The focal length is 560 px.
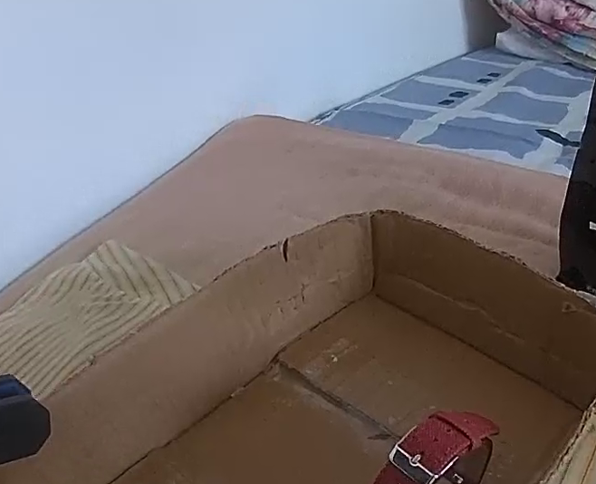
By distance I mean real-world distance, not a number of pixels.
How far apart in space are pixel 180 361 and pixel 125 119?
33.5cm

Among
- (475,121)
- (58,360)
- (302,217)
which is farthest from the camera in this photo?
(475,121)

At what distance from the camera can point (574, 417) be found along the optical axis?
244 millimetres

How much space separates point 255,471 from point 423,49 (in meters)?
0.874

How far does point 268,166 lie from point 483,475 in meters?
0.385

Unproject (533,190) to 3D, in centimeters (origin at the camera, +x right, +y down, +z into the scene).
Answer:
(20.0, -5.2, 45.6)

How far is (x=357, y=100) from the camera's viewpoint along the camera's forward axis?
0.819 m

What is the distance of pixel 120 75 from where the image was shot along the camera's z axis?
1.656ft

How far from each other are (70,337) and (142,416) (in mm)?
128

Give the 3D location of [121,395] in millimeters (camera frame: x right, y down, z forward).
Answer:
(-83, 67, 244)

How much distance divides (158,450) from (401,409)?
12.4 centimetres

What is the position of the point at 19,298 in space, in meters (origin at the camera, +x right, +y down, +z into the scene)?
(-0.227, 0.033, 0.414)

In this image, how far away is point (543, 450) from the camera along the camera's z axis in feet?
0.756

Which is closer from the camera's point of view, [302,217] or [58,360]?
[58,360]

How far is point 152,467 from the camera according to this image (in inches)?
9.78

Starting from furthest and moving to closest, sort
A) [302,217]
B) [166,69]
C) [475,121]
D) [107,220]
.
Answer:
[475,121] → [166,69] → [107,220] → [302,217]

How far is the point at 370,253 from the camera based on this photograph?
0.332 metres

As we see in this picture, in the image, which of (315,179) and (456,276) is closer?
(456,276)

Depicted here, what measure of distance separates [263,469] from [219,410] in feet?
0.157

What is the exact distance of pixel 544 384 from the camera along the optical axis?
26.2 cm

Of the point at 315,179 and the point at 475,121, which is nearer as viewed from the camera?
the point at 315,179

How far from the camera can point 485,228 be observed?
0.421 metres

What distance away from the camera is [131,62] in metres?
0.510
